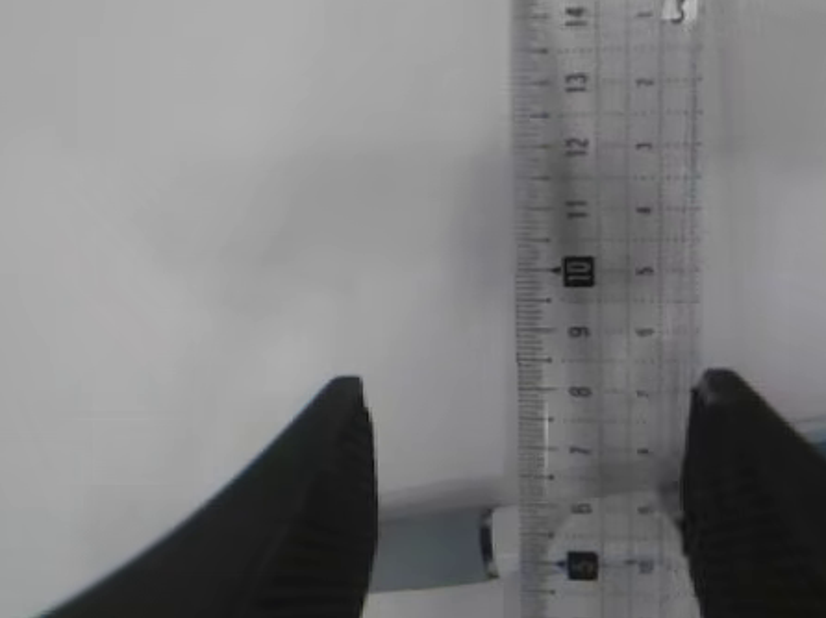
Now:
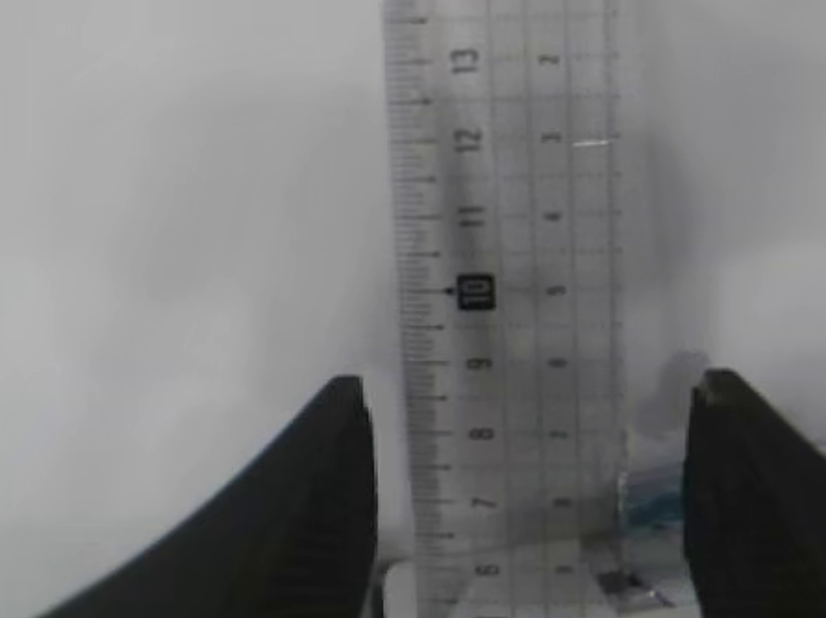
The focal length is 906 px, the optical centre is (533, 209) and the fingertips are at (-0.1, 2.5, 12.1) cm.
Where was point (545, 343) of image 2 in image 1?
[634, 315]
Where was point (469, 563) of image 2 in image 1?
[566, 502]
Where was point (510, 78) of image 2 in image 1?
[612, 97]
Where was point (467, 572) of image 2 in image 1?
[564, 510]
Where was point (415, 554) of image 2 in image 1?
[520, 493]
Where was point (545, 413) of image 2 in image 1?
[633, 375]
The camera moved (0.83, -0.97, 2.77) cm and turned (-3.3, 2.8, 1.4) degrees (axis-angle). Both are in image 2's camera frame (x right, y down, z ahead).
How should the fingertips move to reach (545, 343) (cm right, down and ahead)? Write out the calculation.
Match in image 1: (634, 315)
Lens distortion: small
With the camera's turn undone = (634, 315) rotated by (3.3, -2.8, -1.4) degrees = (591, 260)
Parallax in y = 260 - 343 = -83 px
Pixels from centre = 260 - 209 = 51 px
Depth = (focal length * move down - pixels from centre * move ahead) / parallax = (906 * (-0.97) - 51 * 2.77) / (-83) = (-878.82 - 141.27) / (-83) = -1020.09 / (-83) = 12.3 cm
Right of the camera = (x - centre x) * depth / focal length = (545 - 533) * 12.3 / 906 = 0.2 cm
Down from the camera = (y - centre y) * depth / focal length = (343 - 209) * 12.3 / 906 = 1.8 cm
From the fingertips = (right, down, depth) - fingertips = (0.2, 1.8, 12.3) - (-0.1, 2.5, 12.1) = (0.3, -0.7, 0.2) cm
Between the fingers? yes
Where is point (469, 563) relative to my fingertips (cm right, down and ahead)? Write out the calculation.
Match in image 1: (566, 502)
Lens distortion: small
With the camera's turn undone = (566, 502) rotated by (3.3, -2.8, -1.4) degrees = (528, 445)
Parallax in y = 445 - 563 = -118 px
Pixels from centre = 445 - 209 = 236 px
Depth = (focal length * move down - pixels from centre * move ahead) / parallax = (906 * (-0.97) - 236 * 2.77) / (-118) = (-878.82 - 653.72) / (-118) = -1532.54 / (-118) = 13.0 cm
Right of the camera = (x - centre x) * depth / focal length = (469 - 533) * 13.0 / 906 = -0.9 cm
Down from the camera = (y - centre y) * depth / focal length = (563 - 209) * 13.0 / 906 = 5.1 cm
From the fingertips = (right, down, depth) - fingertips = (-0.9, 5.1, 13.0) - (-0.1, 2.5, 12.1) = (-0.8, 2.6, 0.9) cm
Between the fingers? no
